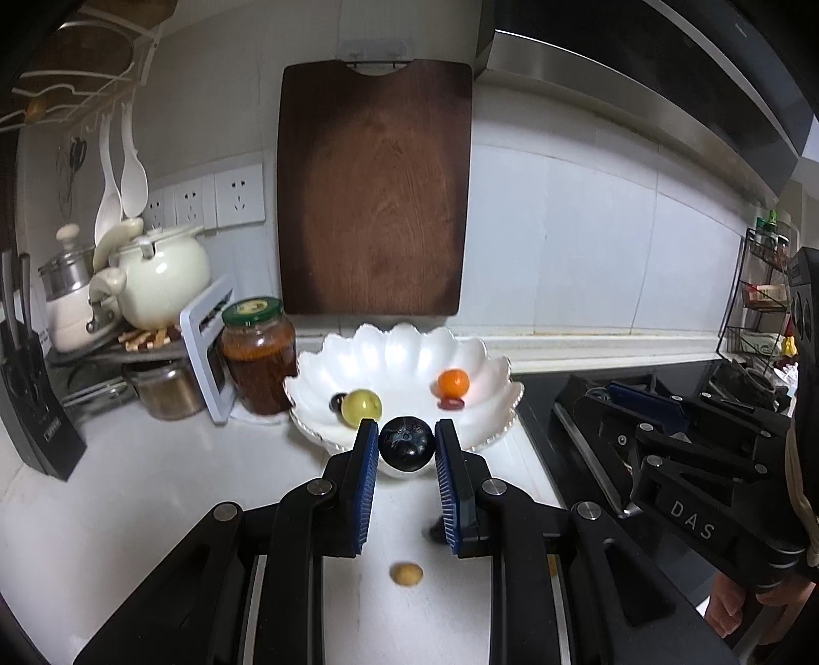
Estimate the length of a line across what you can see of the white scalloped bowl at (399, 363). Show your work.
Actual size ~ 28.1 cm
Edges: (285, 390), (522, 385)
Apparent size = sqrt((522 - 285)**2 + (390 - 385)**2) = 237 px
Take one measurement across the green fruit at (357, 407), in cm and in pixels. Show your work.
Actual size ~ 4.8 cm
Edges: (342, 414), (380, 399)
Apparent size = sqrt((380 - 342)**2 + (414 - 399)**2) = 41 px
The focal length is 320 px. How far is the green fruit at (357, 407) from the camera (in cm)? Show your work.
Distance from the camera = focal length * actual size / apparent size = 320 * 4.8 / 41 = 37.5 cm
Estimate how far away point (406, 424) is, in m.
0.12
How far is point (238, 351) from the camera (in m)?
0.34
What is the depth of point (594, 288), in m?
0.50
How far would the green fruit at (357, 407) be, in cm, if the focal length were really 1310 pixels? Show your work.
Distance from the camera = focal length * actual size / apparent size = 1310 * 4.8 / 41 = 153.4 cm
